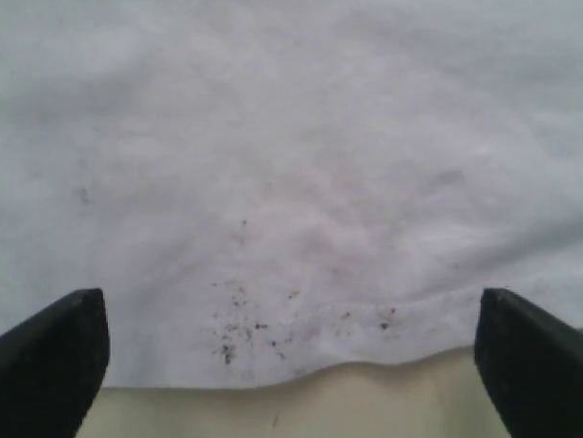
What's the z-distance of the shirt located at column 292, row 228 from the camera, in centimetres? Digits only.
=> 14
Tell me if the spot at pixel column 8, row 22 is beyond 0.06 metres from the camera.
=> Yep.
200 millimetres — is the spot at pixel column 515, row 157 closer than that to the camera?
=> Yep.
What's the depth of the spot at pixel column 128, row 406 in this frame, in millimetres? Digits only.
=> 152
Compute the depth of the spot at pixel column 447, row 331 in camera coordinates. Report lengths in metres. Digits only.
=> 0.15
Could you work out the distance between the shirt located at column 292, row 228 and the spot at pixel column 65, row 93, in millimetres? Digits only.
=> 71
